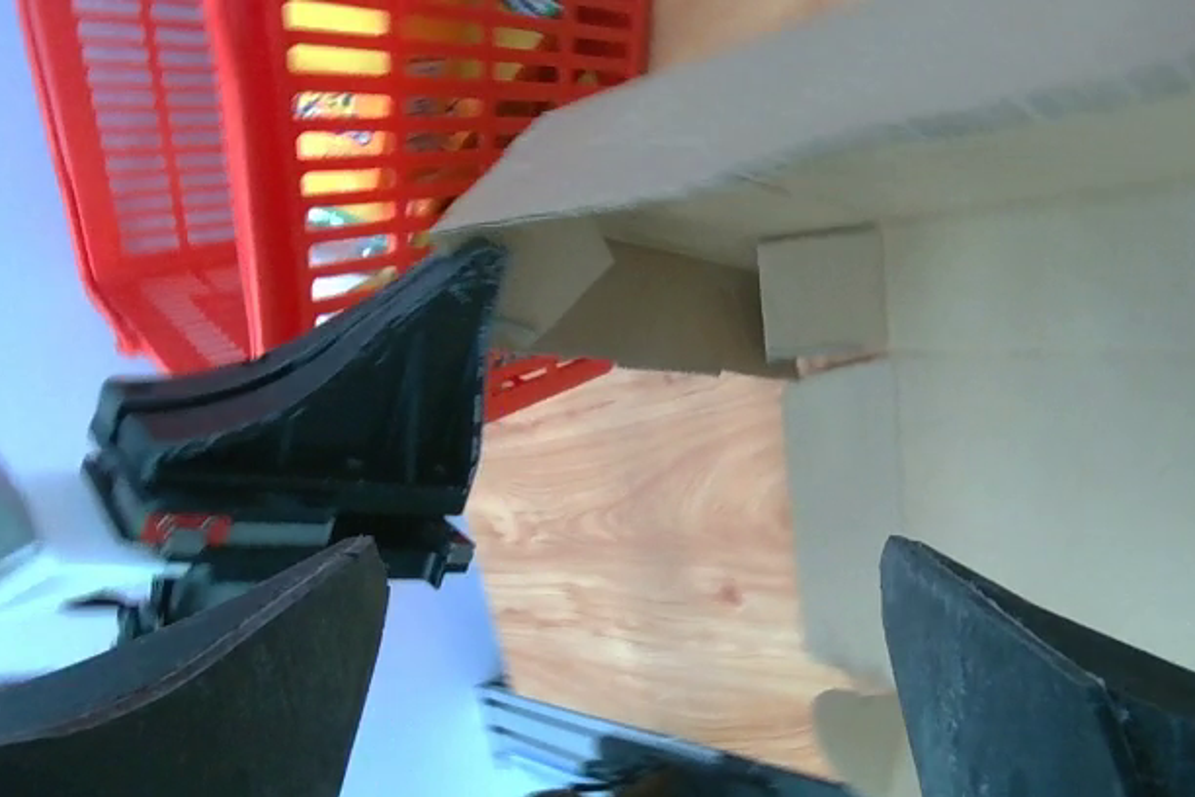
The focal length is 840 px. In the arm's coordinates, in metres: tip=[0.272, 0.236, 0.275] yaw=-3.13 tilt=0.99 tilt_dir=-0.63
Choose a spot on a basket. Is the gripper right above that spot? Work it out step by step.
Basket: at (276, 127)
Going straight down, the gripper lands at: (1184, 350)
Gap right in the image ≈ -0.252 m
Gap up in the image ≈ 0.081 m
Image right, in the arm's axes = (cos(yaw), sin(yaw)) = (cos(-3.13), sin(-3.13)) = (-1.000, -0.012)
Image up, in the arm's axes = (-sin(yaw), cos(yaw)) = (0.012, -1.000)
Move = gap right * image right + gap up * image up = -0.252 * (-1.000, -0.012) + 0.081 * (0.012, -1.000) = (0.253, -0.078) m
New position = tip + move = (0.272, 0.236) + (0.253, -0.078) = (0.525, 0.158) m
Distance to move = sqrt(0.253^2 + (-0.078)^2) = 0.265 m
Lined up (within 0.02 m)? 0.265 >= 0.02, so no
